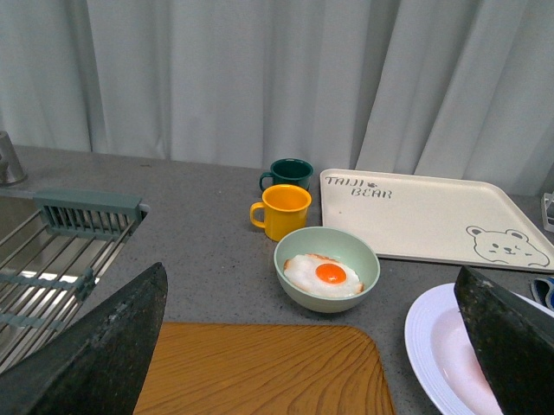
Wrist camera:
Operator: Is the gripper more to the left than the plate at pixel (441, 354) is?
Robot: yes
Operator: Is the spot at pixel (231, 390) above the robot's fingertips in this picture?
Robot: no
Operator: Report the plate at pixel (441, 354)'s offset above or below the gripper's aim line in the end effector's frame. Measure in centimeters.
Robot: 26.2cm down
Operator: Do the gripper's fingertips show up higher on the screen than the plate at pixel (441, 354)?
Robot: yes
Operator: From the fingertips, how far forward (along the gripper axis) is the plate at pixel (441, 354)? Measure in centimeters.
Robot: 17.3cm
